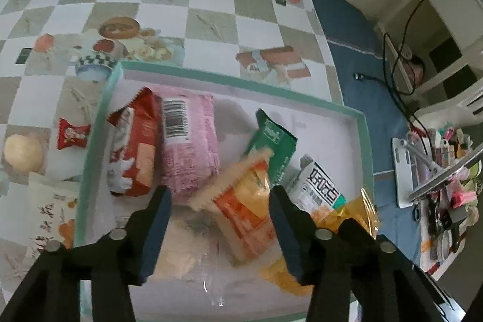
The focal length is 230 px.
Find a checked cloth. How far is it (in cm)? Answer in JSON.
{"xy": [182, 0], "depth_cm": 27.8}
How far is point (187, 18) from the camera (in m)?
0.268
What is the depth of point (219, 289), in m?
0.174
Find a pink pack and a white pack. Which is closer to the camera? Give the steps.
Pink pack: at (188, 148), depth ≈ 17.4 cm
White pack: at (318, 184), depth ≈ 20.2 cm
Comparison: 17.4 < 20.2
Answer: pink pack
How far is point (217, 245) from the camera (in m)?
0.187
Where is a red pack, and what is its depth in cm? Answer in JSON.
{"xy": [138, 152], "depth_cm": 15.9}
